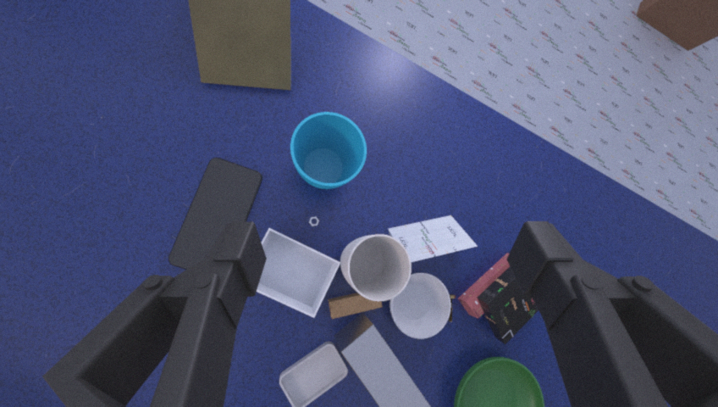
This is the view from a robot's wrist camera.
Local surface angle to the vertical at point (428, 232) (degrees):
43 degrees
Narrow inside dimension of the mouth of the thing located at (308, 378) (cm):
5 cm
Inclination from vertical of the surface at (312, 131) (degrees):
8 degrees
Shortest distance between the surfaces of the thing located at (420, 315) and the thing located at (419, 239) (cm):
2 cm
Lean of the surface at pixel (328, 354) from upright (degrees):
90 degrees
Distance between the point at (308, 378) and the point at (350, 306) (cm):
11 cm
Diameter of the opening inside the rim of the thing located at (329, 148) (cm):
9 cm
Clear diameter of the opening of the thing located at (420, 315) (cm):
9 cm
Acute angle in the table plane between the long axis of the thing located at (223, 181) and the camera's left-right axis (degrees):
72 degrees
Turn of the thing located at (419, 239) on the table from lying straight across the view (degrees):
12 degrees
